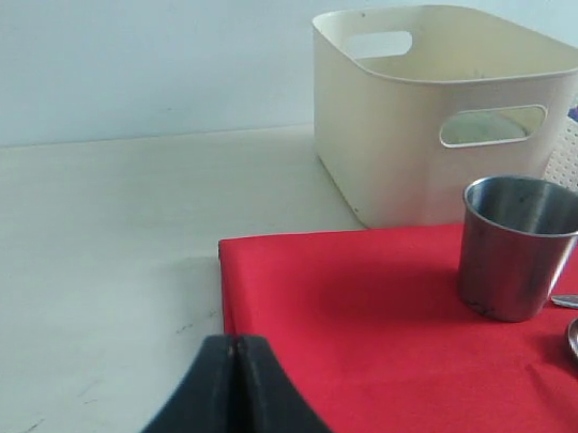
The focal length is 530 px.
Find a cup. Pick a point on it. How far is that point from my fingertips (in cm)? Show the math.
Where the fingertips would meet: at (240, 373), depth ≈ 12.0 cm
Cup: at (519, 237), depth ≈ 33.8 cm
Forward = object depth - fingertip depth = 33.8 - 12.0 = 21.8 cm
Right of the fingertips ≈ 18.0 cm
Down from the fingertips ≈ -2.9 cm
Total distance = √(forward² + right² + down²) = √(21.8² + 18.0² + (-2.9)²) = 28.4 cm
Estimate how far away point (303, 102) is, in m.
0.70
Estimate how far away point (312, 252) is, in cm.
44.4
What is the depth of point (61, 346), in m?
0.38
